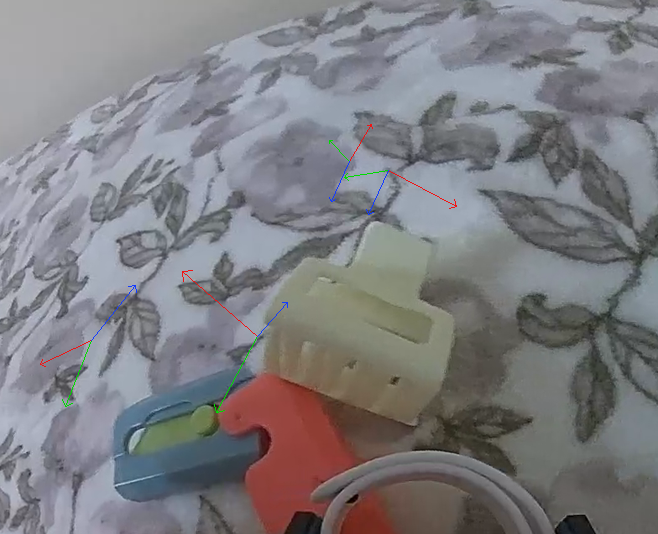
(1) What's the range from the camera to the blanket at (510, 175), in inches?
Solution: 7.6in
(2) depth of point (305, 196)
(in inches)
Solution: 9.3in
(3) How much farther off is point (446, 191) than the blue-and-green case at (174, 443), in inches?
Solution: 1.3in
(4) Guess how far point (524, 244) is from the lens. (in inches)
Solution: 6.8in
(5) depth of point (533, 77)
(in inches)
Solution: 8.9in
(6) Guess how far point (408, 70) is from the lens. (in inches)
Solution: 10.6in
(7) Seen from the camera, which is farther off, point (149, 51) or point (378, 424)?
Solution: point (149, 51)
